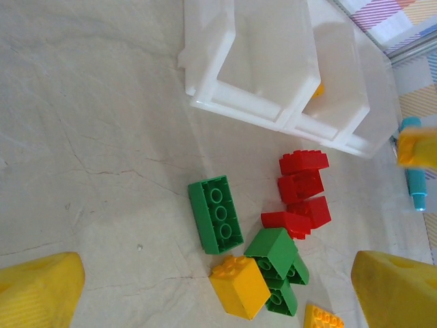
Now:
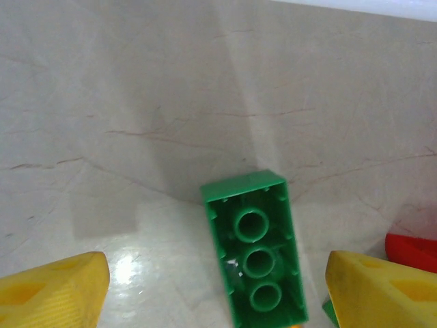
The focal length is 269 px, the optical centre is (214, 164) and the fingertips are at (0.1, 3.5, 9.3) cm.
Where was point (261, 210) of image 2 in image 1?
[218, 189]
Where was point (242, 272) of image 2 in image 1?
[215, 218]
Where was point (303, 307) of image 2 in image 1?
[240, 235]
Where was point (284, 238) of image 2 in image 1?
[228, 200]
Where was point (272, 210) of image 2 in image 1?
[221, 189]
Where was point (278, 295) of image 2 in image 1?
[230, 230]
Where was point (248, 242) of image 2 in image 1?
[216, 203]
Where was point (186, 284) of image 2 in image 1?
[181, 243]
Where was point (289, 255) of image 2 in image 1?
[231, 208]
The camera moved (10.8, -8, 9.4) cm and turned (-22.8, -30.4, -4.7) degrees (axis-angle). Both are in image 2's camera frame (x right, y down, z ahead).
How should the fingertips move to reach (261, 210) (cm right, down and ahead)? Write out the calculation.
In image 1: (218, 189)
Lens distortion: small
Corrected for the turn = (218, 189) rotated by (22.8, 30.4, 4.7) degrees = (386, 78)
Parallax in y = 78 - 210 = -132 px
Pixels from centre = 78 - 164 = -86 px
Depth = (focal length * move down - pixels from centre * move ahead) / parallax = (269 * (-8) - (-86) * 9.4) / (-132) = (-2152 - (-808.4)) / (-132) = -1343.6 / (-132) = 10.2 cm
Right of the camera = (x - centre x) * depth / focal length = (261 - 214) * 10.2 / 269 = 1.8 cm
Down from the camera = (y - centre y) * depth / focal length = (210 - 164) * 10.2 / 269 = 1.7 cm
From the fingertips = (right, down, depth) - fingertips = (1.8, 1.7, 10.2) - (0.1, 3.5, 9.3) = (1.7, -1.8, 0.9) cm
Between the fingers? no
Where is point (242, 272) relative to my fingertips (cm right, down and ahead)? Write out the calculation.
In image 1: (215, 218)
Lens distortion: small
Corrected for the turn = (215, 218) rotated by (22.8, 30.4, 4.7) degrees = (375, 113)
Parallax in y = 113 - 272 = -159 px
Pixels from centre = 113 - 164 = -51 px
Depth = (focal length * move down - pixels from centre * move ahead) / parallax = (269 * (-8) - (-51) * 9.4) / (-159) = (-2152 - (-479.4)) / (-159) = -1672.6 / (-159) = 10.5 cm
Right of the camera = (x - centre x) * depth / focal length = (242 - 214) * 10.5 / 269 = 1.1 cm
Down from the camera = (y - centre y) * depth / focal length = (272 - 164) * 10.5 / 269 = 4.2 cm
From the fingertips = (right, down, depth) - fingertips = (1.1, 4.2, 10.5) - (0.1, 3.5, 9.3) = (1.0, 0.7, 1.2) cm
Between the fingers? maybe
